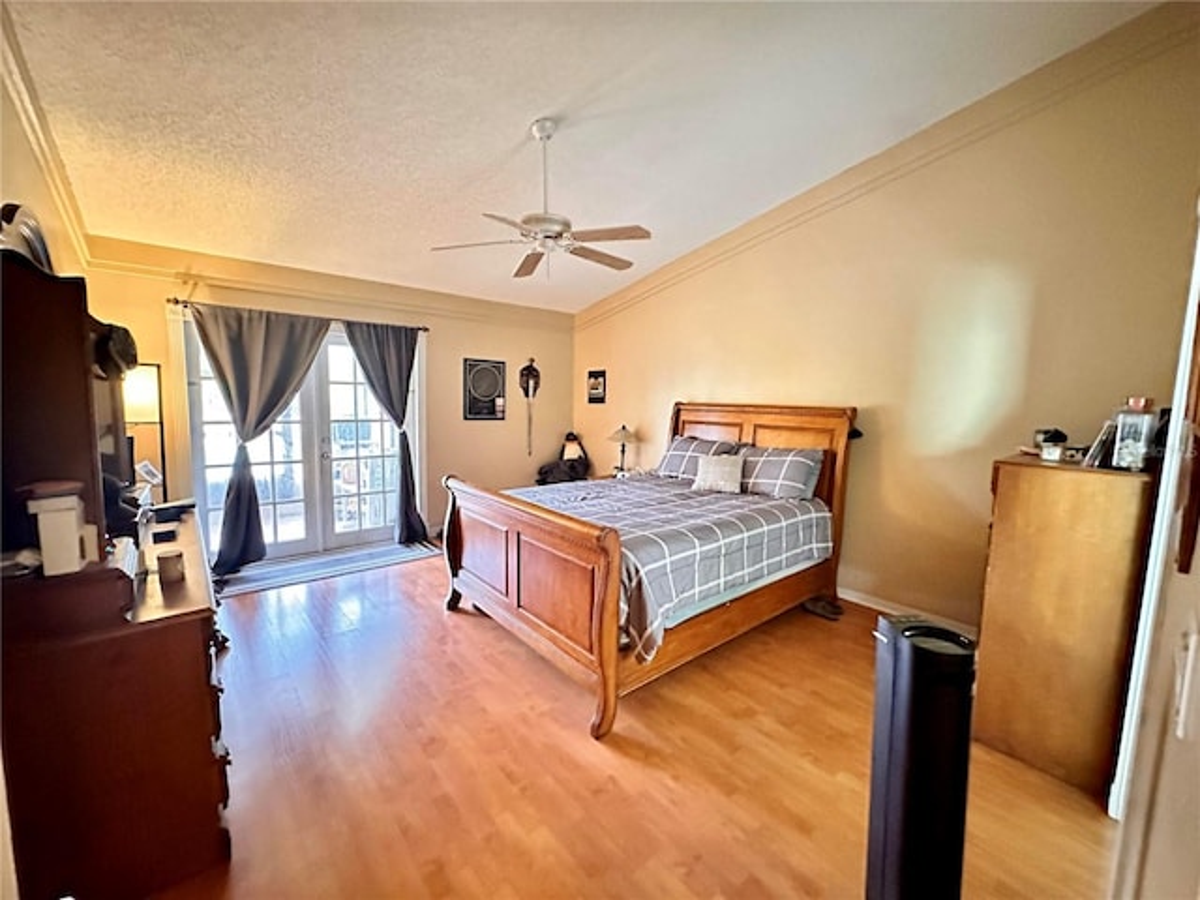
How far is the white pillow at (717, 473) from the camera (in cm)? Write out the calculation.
Endpoints: (694, 477), (742, 477)
Physical span ≈ 34.6 cm
Span in pixels = 742 − 694 = 48 px
Focal length ≈ 510 px
Distance from the camera = focal length × physical span / span in pixels = 510 × 34.6 / 48 = 367.6 cm
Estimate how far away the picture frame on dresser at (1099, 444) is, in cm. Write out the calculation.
Endpoints: (1107, 419), (1098, 468)
Physical span ≈ 19.7 cm
Span in pixels = √((1107 − 1098)² + (468 − 419)²) = 50 px
Distance from the camera = focal length × physical span / span in pixels = 510 × 19.7 / 50 = 200.9 cm
